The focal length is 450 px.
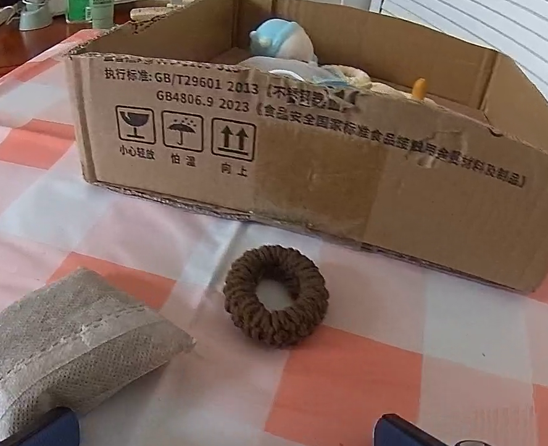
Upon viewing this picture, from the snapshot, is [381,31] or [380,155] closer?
[380,155]

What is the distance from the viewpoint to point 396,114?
0.585ft

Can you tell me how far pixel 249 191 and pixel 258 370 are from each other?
3.51 inches

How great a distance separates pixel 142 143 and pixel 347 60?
0.837ft

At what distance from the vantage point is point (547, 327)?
0.202m

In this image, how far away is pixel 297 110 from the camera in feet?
0.620

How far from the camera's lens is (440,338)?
190 millimetres

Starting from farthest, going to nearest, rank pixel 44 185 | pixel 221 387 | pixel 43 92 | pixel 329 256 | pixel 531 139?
pixel 43 92
pixel 531 139
pixel 44 185
pixel 329 256
pixel 221 387

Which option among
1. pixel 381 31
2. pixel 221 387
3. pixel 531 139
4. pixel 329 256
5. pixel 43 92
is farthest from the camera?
pixel 381 31

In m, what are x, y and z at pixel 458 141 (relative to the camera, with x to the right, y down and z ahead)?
(0.076, -0.036, 0.178)

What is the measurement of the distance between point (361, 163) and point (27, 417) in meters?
0.162

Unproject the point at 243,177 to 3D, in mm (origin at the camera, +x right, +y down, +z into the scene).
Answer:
(-14, -21, 216)

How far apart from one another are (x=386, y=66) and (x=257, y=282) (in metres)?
0.292

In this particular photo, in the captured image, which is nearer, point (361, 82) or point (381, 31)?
point (361, 82)

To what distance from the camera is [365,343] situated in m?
0.183

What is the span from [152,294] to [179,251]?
0.096 ft

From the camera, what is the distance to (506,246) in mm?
198

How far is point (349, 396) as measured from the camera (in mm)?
162

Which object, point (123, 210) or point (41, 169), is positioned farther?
point (41, 169)

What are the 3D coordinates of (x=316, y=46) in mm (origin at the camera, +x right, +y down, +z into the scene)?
(41, -165, 406)

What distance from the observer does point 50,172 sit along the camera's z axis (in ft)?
0.826

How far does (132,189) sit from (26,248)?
0.210ft

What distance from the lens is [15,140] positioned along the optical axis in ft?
0.908
